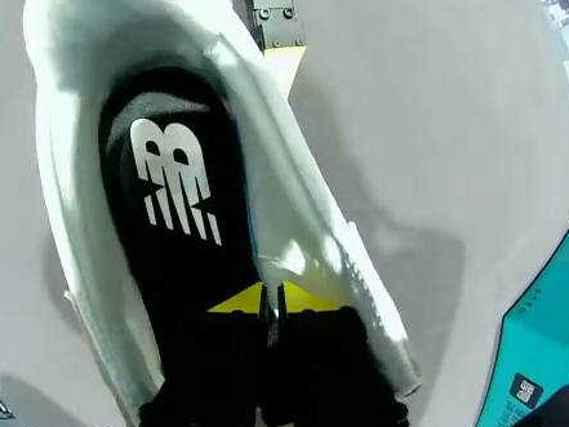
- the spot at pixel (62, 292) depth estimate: 0.14 meters
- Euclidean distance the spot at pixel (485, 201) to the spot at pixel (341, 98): 0.16 meters
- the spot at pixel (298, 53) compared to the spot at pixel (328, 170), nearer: the spot at pixel (298, 53)
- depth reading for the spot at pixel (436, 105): 0.17 meters
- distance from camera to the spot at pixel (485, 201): 0.19 meters
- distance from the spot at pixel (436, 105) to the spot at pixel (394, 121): 0.05 meters
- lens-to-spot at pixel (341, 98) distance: 0.16 meters
